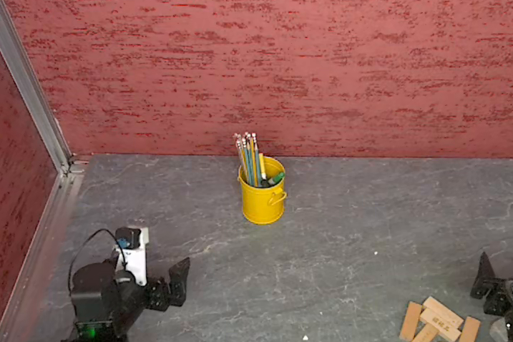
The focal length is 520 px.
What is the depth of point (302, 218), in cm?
113.7
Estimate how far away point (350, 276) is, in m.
1.039
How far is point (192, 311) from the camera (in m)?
0.981
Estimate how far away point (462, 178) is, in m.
1.216
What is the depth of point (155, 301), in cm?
84.1
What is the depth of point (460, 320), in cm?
96.2
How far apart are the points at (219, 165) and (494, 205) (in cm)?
63.8
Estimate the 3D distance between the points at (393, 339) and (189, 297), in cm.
39.5
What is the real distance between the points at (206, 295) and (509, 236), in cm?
64.5
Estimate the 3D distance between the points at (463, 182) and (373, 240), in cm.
28.6
